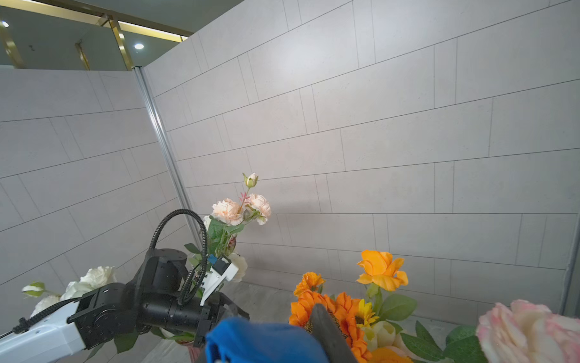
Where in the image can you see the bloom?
(345,312)

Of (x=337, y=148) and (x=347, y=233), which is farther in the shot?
(x=347, y=233)

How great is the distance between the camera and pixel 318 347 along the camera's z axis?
0.245 ft

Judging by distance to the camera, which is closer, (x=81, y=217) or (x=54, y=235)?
(x=54, y=235)

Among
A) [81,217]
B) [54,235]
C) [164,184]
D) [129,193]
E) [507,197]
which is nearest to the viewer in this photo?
[507,197]

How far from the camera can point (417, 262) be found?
652mm

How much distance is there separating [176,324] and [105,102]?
78.3 centimetres

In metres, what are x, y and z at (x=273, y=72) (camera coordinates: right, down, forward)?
(-0.049, -0.292, 0.626)

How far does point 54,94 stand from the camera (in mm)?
624

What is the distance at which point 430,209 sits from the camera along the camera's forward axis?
59.1 cm

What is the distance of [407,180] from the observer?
59.1 cm

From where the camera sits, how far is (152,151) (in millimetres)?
868

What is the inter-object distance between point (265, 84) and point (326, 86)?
0.186m

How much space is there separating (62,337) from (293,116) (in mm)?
629

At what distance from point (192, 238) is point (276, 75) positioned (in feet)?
2.574

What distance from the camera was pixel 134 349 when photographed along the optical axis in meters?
0.750

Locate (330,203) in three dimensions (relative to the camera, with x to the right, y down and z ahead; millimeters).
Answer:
(128, 67, 703)

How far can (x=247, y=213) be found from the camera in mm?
510
